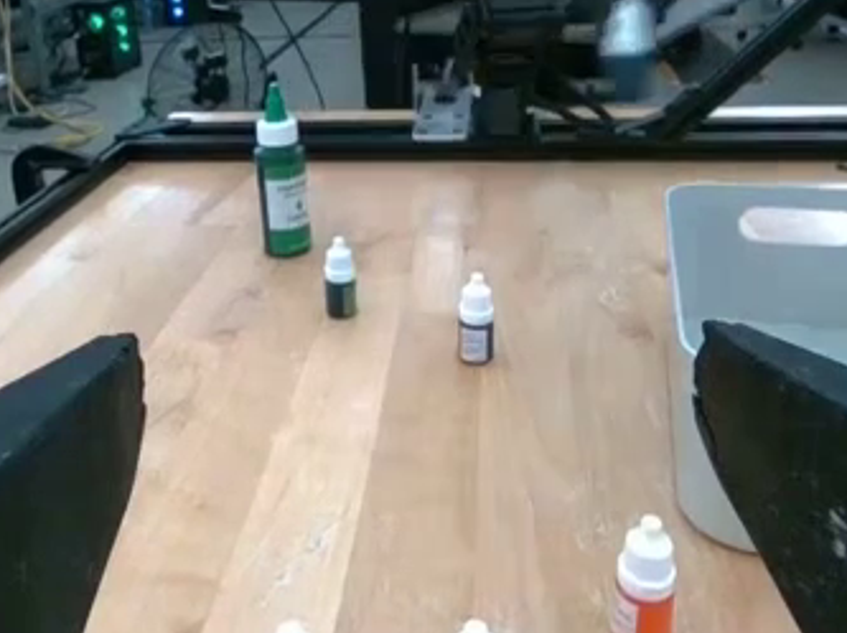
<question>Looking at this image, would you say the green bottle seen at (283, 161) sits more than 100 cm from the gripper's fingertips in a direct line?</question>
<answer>No.</answer>
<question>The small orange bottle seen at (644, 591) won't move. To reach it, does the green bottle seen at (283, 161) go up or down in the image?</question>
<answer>down</answer>
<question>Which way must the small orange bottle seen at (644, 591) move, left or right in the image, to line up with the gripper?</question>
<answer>left</answer>
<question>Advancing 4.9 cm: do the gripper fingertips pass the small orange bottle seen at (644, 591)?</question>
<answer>No.</answer>
